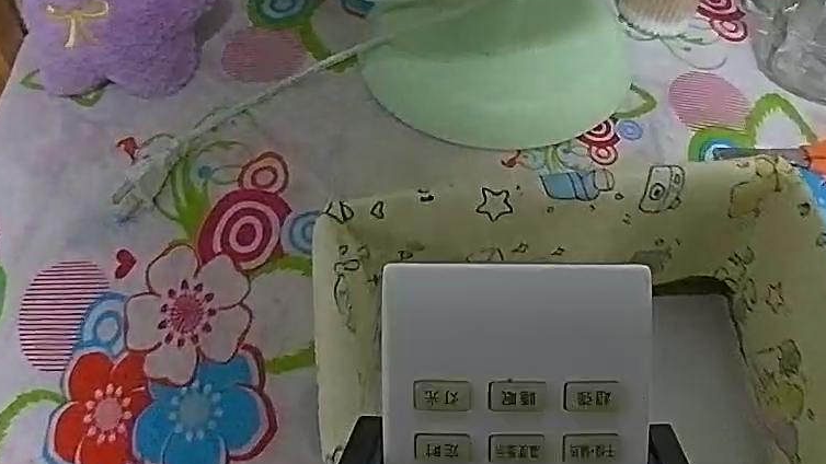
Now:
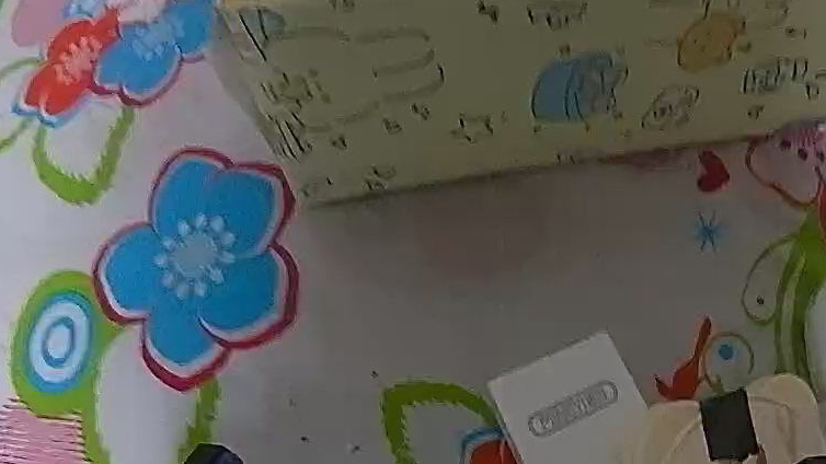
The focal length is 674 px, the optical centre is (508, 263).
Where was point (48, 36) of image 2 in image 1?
[66, 364]
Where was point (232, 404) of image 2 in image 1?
out of view
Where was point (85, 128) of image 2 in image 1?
out of view
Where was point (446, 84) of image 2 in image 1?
out of view
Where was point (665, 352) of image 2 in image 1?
out of view
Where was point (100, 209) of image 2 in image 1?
out of view
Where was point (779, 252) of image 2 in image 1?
out of view
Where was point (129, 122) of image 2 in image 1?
out of view
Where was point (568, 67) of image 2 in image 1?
out of view
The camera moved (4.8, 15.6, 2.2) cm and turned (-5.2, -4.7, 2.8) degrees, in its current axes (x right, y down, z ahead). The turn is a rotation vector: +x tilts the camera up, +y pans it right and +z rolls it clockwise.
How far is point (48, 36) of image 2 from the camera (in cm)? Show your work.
Same point in image 1: (66, 364)
Lens distortion: too large to triangulate
Depth by eye: about 28.2 cm
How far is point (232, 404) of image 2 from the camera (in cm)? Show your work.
Same point in image 1: out of view, so can't triangulate
Depth by eye: about 20.5 cm
